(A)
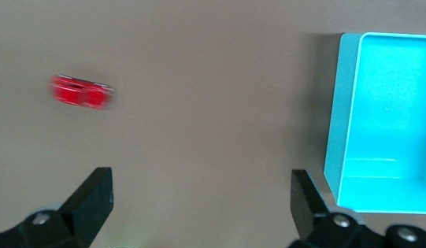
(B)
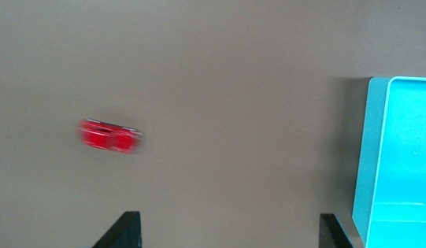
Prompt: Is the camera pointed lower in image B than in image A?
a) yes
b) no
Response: b

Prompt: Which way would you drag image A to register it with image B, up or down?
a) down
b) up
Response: a

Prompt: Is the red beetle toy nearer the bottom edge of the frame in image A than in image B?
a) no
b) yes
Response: a

